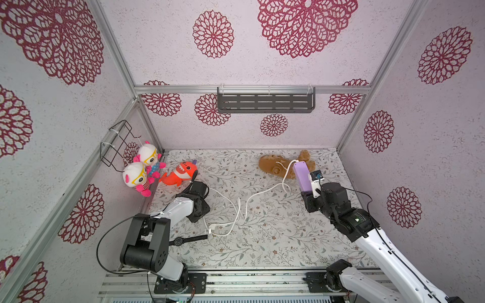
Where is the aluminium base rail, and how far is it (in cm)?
(243, 285), 75.7 cm
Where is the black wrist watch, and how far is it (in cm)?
(178, 241), 86.1 cm
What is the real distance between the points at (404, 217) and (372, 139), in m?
0.408
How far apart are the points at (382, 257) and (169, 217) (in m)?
0.544
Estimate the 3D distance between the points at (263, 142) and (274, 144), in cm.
8.1
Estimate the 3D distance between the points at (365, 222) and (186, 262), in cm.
70.1
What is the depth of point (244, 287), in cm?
75.1
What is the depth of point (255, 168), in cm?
114.8
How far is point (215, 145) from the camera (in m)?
1.263
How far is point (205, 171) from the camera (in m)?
1.129
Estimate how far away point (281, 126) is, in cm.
116.4
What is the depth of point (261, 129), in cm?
117.9
